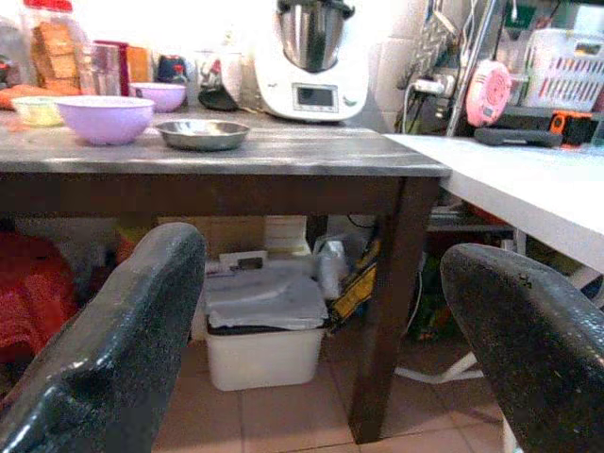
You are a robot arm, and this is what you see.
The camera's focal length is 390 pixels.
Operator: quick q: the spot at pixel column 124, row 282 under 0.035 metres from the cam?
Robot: no
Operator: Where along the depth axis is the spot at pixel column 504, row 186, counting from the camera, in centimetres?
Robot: 55.2 centimetres
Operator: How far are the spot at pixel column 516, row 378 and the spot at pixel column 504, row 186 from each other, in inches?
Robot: 21.5 inches
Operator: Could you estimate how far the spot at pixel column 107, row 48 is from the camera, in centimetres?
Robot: 76.3 centimetres
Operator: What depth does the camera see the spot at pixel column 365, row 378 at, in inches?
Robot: 34.1 inches
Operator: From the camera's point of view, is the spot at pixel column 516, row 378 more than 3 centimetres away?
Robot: yes
